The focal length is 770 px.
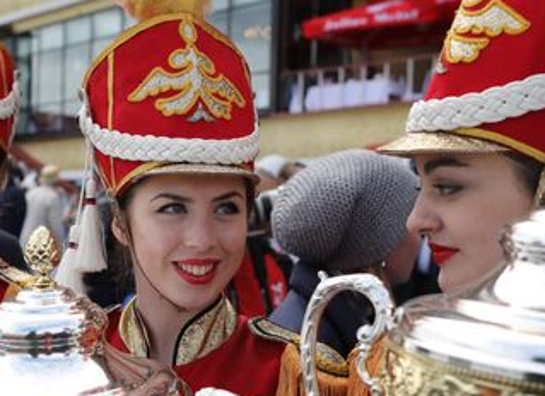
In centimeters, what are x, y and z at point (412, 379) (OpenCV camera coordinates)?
(15, 20, 82)

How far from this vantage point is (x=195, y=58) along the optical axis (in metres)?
1.61

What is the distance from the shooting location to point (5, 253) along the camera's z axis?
3.20m

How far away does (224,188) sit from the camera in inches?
64.5

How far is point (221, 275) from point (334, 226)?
0.84 meters

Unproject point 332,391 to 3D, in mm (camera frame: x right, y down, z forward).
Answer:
(111, 359, 1405)

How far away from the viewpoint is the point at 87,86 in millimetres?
1788

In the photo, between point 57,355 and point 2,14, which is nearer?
point 57,355

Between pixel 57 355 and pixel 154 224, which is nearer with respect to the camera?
pixel 57 355

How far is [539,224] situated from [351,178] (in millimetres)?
1638

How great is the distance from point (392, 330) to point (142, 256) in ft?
2.81

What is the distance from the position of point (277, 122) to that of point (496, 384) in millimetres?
13134

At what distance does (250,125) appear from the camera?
1.69 m

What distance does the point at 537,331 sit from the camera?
740mm

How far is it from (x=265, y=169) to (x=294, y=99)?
748 cm

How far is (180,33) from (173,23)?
1.1 inches

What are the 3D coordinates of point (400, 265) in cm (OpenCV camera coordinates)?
(46, 25, 280)

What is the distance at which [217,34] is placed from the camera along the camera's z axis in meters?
1.69

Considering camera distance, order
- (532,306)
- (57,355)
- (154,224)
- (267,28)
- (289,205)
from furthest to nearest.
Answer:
(267,28) → (289,205) → (154,224) → (57,355) → (532,306)

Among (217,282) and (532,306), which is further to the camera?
(217,282)

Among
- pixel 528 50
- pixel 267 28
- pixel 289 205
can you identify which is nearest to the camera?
pixel 528 50

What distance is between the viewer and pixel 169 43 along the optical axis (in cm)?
163

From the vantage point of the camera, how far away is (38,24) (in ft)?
62.8
